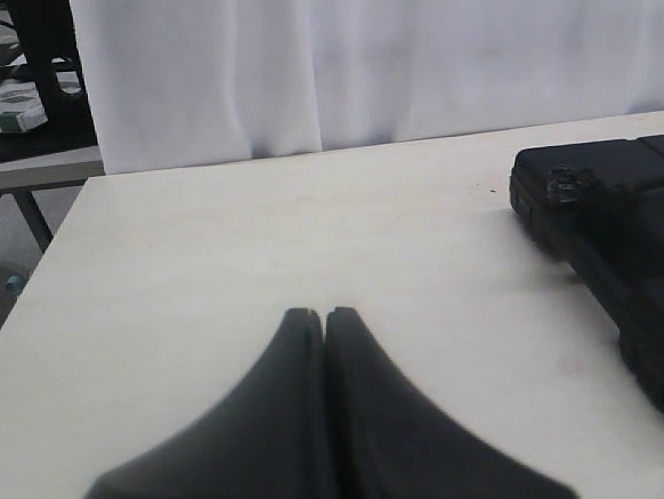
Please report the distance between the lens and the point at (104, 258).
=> roughly 20.4 inches
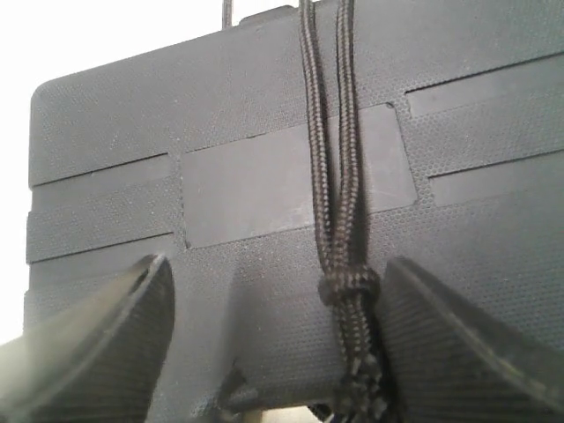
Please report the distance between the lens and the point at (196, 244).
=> roughly 6.5 inches
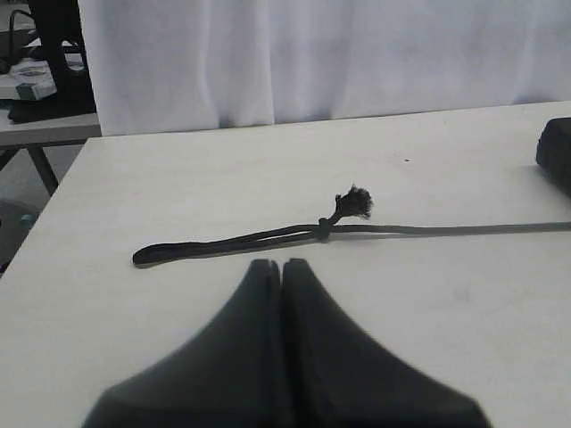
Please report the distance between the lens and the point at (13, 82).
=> roughly 30.0 inches
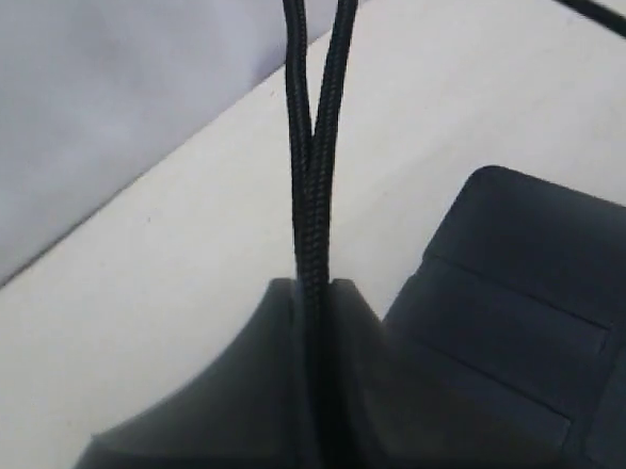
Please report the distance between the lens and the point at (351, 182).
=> roughly 14.5 inches
